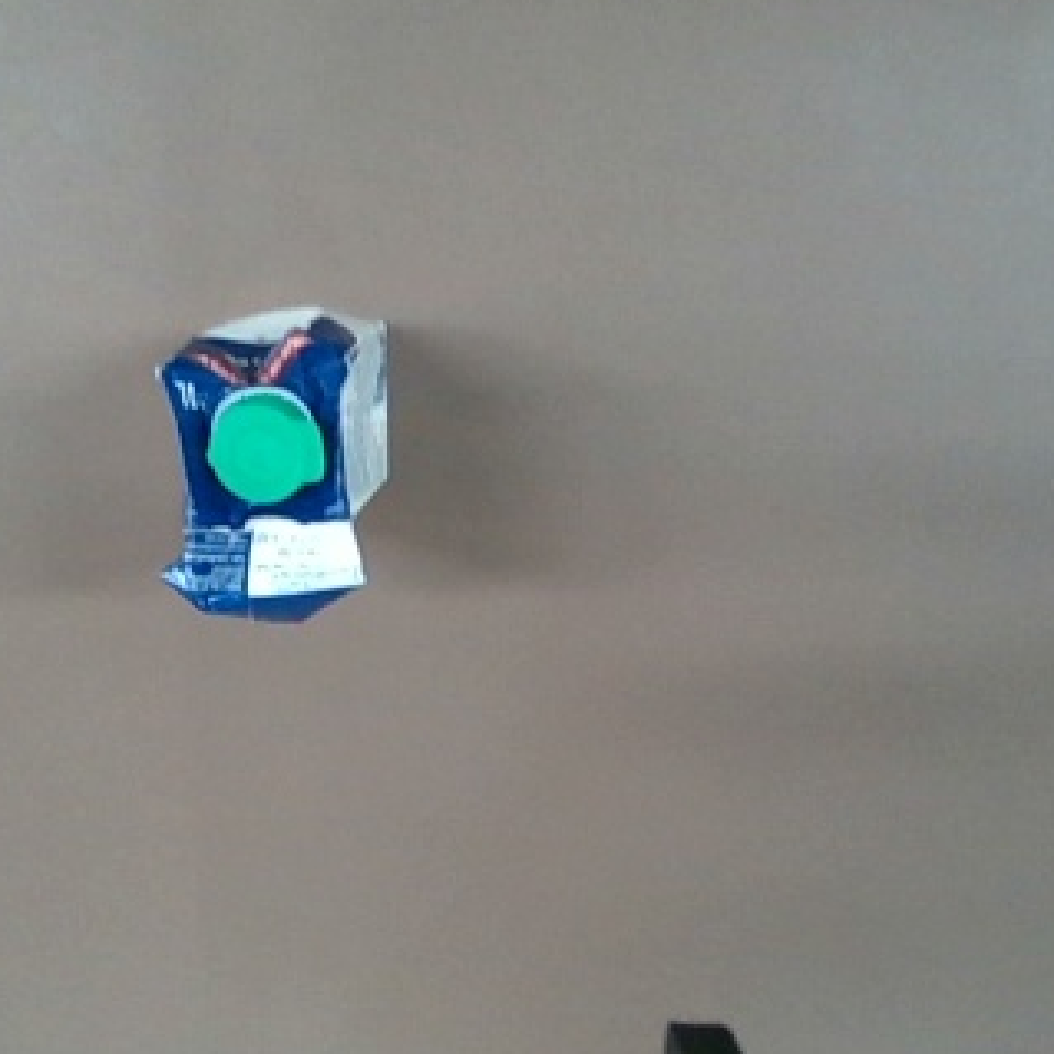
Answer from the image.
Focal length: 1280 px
is the round green cap seen at column 262, row 437 thinner than 6.6 centimeters across
(Y/N)
Y.

So how far away from us is the round green cap seen at column 262, row 437 in this picture? Reply in plain English.
The round green cap seen at column 262, row 437 has a depth from the camera of 38.3 centimeters.

